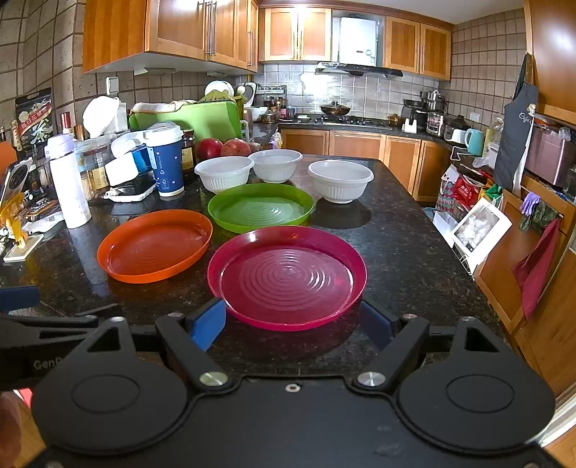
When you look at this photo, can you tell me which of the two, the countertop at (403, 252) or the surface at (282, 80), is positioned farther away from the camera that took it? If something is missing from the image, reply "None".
The surface at (282, 80).
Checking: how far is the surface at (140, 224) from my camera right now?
Around 0.42 m.
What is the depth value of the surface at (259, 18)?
Around 2.23 m.
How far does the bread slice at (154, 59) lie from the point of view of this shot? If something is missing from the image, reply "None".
None
